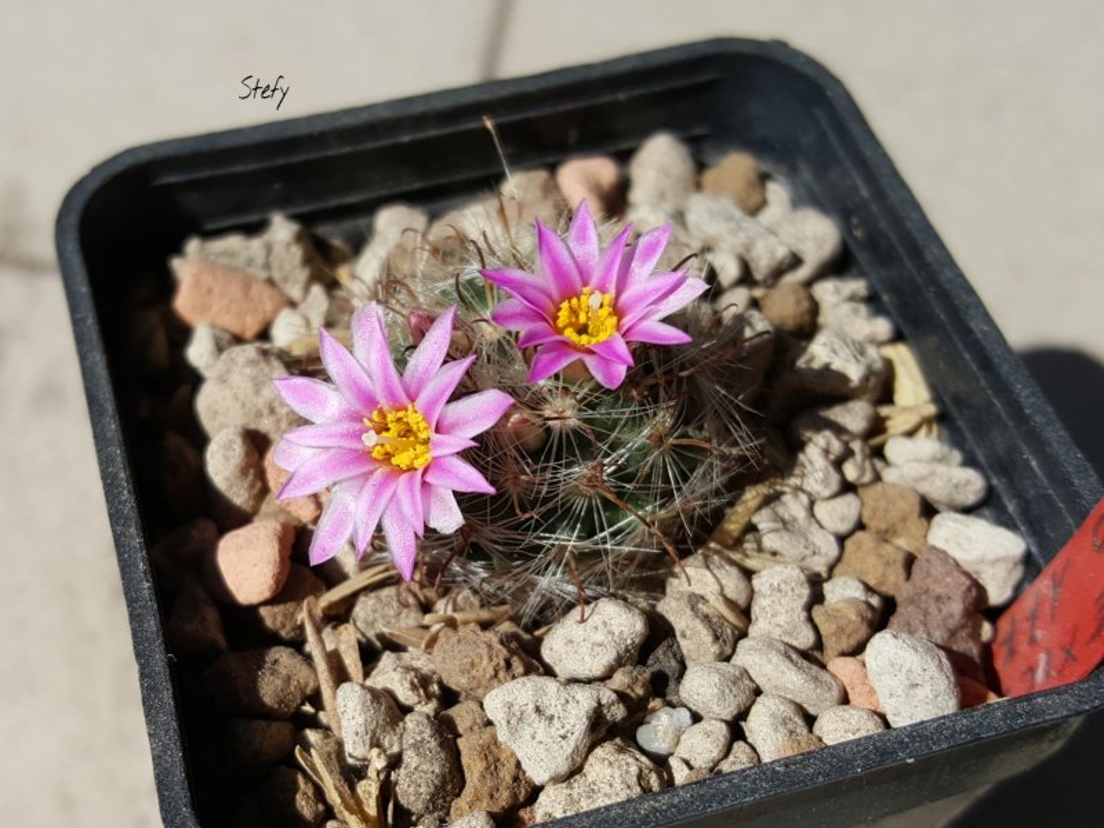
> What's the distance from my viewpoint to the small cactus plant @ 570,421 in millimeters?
164 millimeters
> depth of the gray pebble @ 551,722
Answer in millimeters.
167 millimeters
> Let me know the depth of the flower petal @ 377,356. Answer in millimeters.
157 millimeters
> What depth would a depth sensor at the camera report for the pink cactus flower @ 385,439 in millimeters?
156 millimeters
